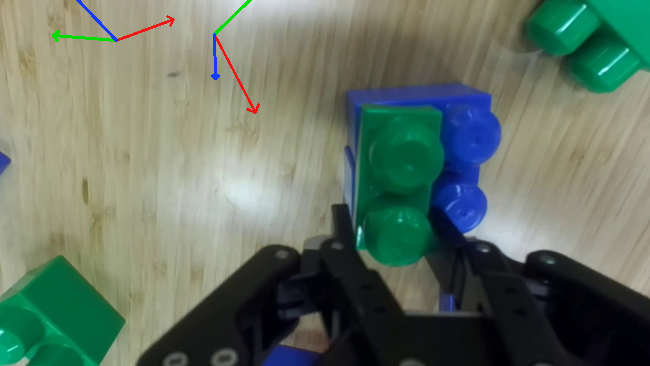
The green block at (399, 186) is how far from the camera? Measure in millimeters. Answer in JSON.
{"value_mm": 146}
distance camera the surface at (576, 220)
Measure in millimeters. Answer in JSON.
{"value_mm": 238}
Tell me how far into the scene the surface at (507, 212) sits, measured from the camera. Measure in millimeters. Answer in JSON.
{"value_mm": 235}
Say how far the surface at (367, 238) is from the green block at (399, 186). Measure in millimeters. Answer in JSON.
{"value_mm": 25}
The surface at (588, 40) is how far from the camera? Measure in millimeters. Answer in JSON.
{"value_mm": 182}
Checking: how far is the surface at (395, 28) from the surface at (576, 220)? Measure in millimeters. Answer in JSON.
{"value_mm": 168}
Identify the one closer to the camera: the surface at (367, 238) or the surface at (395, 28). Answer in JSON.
{"value": "surface at (367, 238)"}
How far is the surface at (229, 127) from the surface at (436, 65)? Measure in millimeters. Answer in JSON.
{"value_mm": 118}
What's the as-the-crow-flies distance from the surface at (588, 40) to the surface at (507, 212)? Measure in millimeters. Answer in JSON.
{"value_mm": 103}
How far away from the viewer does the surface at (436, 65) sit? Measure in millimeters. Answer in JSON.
{"value_mm": 200}
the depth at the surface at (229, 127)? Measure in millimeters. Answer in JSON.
{"value_mm": 209}
